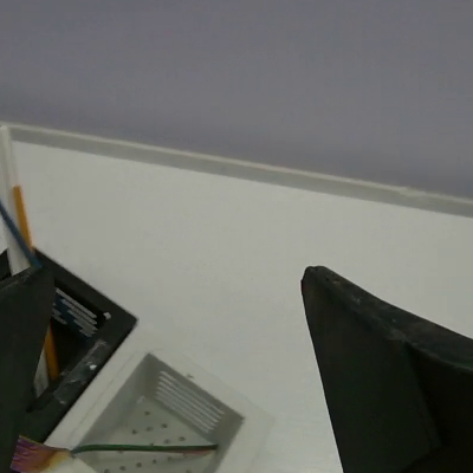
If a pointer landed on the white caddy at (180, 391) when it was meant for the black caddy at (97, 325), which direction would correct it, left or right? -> left
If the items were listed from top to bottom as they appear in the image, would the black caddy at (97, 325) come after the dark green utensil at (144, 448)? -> no
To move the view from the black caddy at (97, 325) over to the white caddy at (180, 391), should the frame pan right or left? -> right
